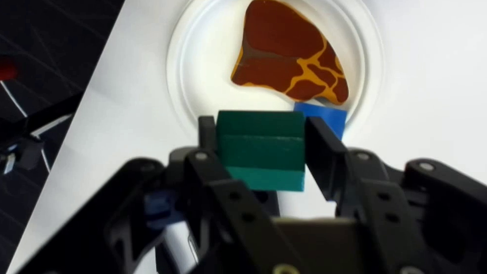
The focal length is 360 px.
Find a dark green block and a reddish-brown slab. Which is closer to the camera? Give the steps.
Dark green block: pixel (261, 154), depth ~ 16.6 cm
Reddish-brown slab: pixel (284, 48), depth ~ 24.5 cm
Compare the depths: 16.6 < 24.5
Answer: dark green block
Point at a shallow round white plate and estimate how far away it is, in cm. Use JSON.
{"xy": [206, 63], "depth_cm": 26.9}
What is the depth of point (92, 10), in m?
1.05
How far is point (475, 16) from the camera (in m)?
0.23
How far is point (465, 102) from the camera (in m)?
0.24
